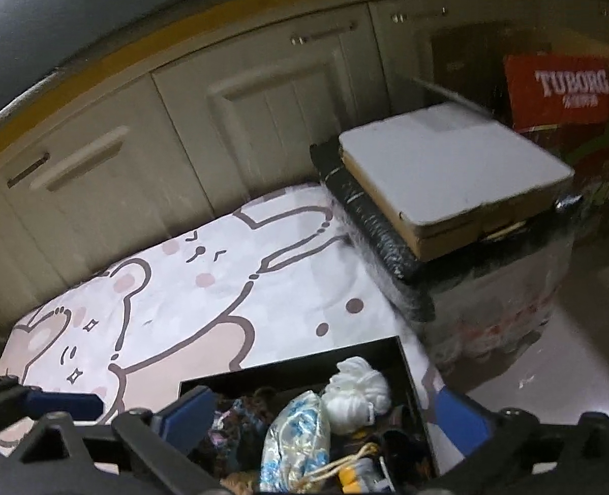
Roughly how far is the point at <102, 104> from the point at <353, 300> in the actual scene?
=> Roughly 48.4 cm.
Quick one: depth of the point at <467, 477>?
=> 5.4 cm from the camera.
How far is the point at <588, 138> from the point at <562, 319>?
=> About 29.2 cm, straight-line.
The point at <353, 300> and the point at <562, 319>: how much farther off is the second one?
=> Depth difference is 6.4 cm.
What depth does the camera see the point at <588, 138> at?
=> I'd say 44.4 cm.
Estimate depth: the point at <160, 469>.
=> Somewhere near 5.8 cm.
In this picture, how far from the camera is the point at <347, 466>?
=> Looks like 21.5 cm.
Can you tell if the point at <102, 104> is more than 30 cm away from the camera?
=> Yes
